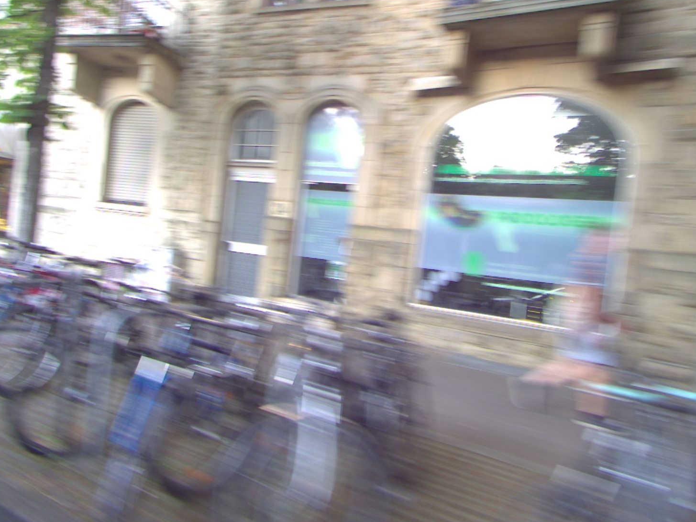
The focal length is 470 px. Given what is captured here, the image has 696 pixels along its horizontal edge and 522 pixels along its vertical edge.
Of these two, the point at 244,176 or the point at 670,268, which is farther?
the point at 244,176

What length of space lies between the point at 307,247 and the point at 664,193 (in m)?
5.38

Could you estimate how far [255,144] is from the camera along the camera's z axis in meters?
9.87

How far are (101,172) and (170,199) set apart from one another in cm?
181

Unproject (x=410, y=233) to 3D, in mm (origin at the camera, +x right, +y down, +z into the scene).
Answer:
(967, -407, 7277)

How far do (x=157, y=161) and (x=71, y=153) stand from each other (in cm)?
212

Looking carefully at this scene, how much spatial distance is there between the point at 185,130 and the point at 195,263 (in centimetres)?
245

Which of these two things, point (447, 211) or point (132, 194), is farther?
point (132, 194)

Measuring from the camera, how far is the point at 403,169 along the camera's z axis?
7.46m

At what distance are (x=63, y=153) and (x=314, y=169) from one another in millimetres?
5564

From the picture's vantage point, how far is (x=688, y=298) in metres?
5.35

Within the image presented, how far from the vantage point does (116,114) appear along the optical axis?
9981 mm

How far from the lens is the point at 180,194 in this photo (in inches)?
364

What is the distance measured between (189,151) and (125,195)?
186 cm

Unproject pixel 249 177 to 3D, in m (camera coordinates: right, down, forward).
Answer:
(-1.80, -1.47, 8.87)

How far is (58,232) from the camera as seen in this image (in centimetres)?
1007

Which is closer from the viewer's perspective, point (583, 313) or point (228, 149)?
point (583, 313)

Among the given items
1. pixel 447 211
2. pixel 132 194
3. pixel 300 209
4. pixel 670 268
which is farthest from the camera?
pixel 132 194

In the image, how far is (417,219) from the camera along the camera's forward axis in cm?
731

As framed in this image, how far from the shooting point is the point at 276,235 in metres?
8.28

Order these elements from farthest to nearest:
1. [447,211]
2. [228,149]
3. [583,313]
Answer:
1. [228,149]
2. [447,211]
3. [583,313]

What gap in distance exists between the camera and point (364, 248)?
758cm

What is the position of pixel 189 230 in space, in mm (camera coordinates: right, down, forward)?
(-2964, -537, 9069)
